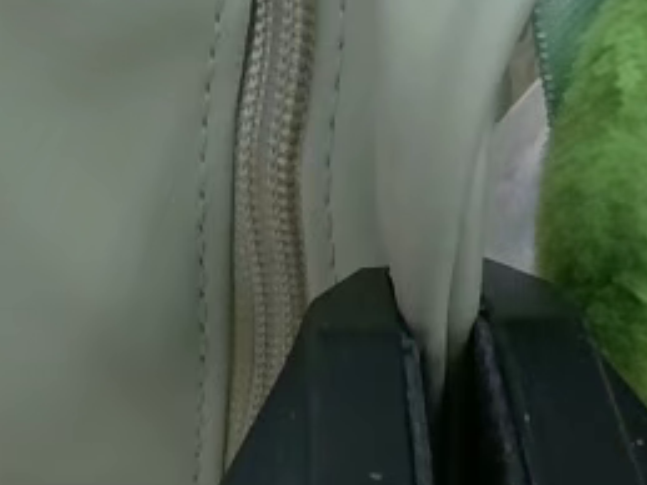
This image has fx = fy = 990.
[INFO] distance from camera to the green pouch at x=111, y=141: 11 cm.
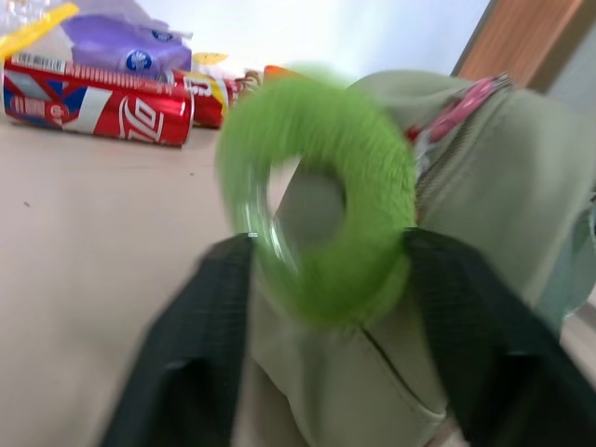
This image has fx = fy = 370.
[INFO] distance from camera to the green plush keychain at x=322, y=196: 12 cm.
